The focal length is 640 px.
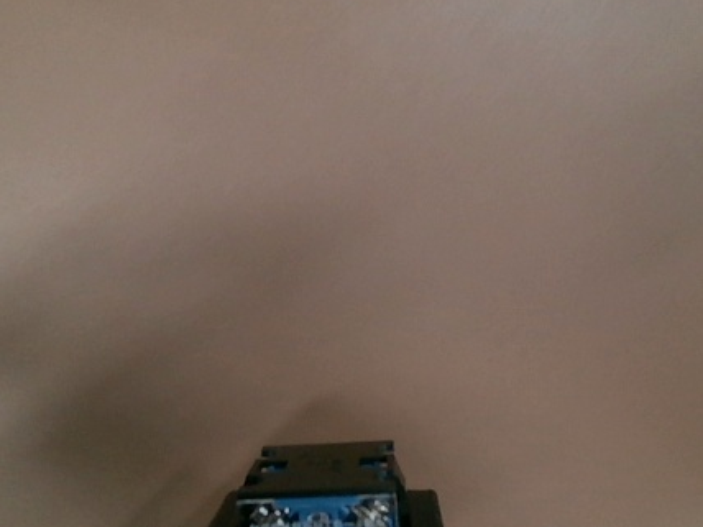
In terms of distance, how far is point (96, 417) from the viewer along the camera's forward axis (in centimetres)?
47.9

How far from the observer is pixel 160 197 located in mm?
441

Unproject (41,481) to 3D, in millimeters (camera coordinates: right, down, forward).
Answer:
(-241, 170, 492)

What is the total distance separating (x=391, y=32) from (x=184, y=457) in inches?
13.44

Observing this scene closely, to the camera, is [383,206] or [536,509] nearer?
[383,206]

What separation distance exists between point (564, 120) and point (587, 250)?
9.0 centimetres

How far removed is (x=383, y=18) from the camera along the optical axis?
0.410 metres

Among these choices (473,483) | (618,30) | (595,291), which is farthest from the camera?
(473,483)

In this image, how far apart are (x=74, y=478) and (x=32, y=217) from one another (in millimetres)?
204

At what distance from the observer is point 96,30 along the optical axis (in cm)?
41.7

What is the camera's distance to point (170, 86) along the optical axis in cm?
42.4

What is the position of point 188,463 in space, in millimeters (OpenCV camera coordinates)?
(-125, 154, 485)

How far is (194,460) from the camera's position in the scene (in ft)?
1.587

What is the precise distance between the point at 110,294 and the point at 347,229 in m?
0.176

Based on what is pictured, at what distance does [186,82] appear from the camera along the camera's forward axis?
42.3 cm

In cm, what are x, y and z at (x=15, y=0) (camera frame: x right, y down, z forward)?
(-21.3, -16.7, 41.5)

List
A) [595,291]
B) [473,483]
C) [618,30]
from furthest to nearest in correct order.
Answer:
1. [473,483]
2. [595,291]
3. [618,30]

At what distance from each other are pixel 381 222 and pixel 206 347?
15.7 centimetres

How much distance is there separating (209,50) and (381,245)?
0.170 metres

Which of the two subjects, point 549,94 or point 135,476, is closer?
point 549,94

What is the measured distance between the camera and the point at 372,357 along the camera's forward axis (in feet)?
1.514

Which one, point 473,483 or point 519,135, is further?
point 473,483

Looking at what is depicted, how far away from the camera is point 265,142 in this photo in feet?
1.410
